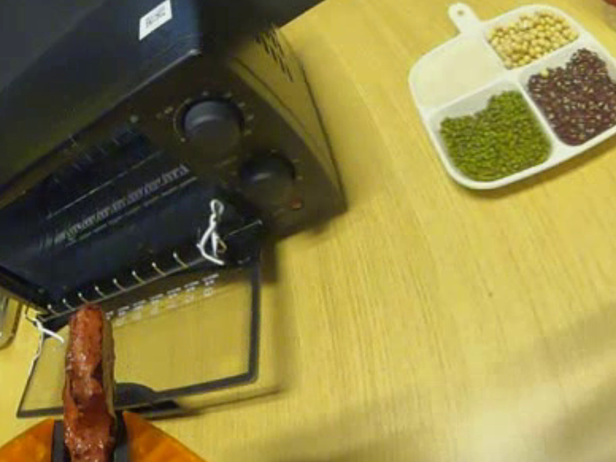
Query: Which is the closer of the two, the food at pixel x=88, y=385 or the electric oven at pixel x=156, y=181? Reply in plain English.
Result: Comparing the food at pixel x=88, y=385 with the electric oven at pixel x=156, y=181, the nearer to the camera is the food.
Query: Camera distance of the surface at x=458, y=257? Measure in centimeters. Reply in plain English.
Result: In this image, the depth of the surface at x=458, y=257 is roughly 31.8 centimeters.
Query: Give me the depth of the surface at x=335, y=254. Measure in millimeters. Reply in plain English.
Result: The surface at x=335, y=254 lies at roughly 368 millimeters from the camera.
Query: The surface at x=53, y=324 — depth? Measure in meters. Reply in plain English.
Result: The estimated depth of the surface at x=53, y=324 from the camera is 0.427 meters.
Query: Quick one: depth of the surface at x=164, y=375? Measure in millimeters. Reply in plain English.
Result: The surface at x=164, y=375 sits 351 millimeters from the camera.
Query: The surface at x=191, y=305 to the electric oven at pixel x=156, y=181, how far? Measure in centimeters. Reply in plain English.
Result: In the real scene, the surface at x=191, y=305 and the electric oven at pixel x=156, y=181 are separated by 14.9 centimeters, point to point.
